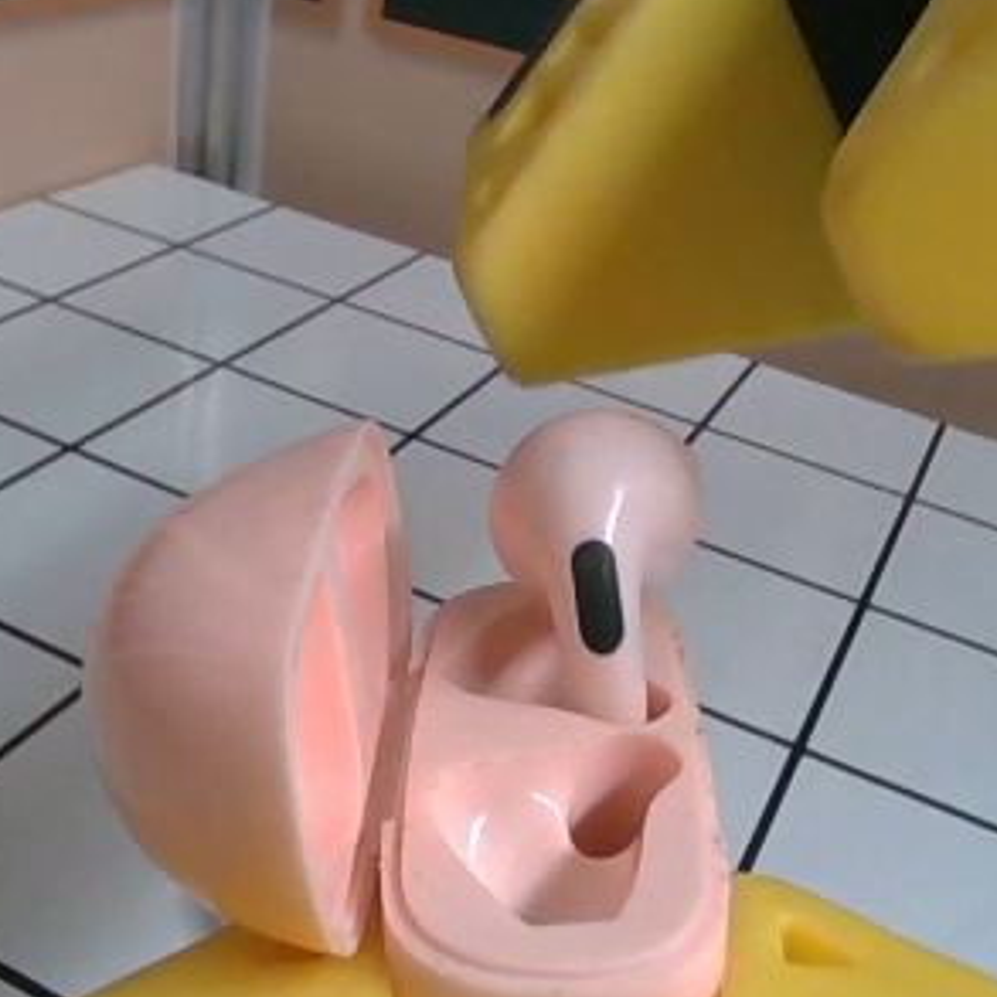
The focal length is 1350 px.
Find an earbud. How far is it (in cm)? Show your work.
Position in the image: (600, 495)
Endpoints: (495, 534), (659, 579)
Size in the image = √((659 − 495)² + (579 − 534)²) = 170 px
Actual size ≈ 1.3 cm
Depth = focal length × actual size ÷ size in the image = 1350 × 1.3 ÷ 170 = 10.3 cm
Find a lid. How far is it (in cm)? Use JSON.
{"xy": [253, 641], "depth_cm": 7.8}
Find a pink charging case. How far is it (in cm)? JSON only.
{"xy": [304, 777], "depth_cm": 7.6}
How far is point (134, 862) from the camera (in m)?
0.357
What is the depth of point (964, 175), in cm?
8.6
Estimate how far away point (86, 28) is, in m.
0.748
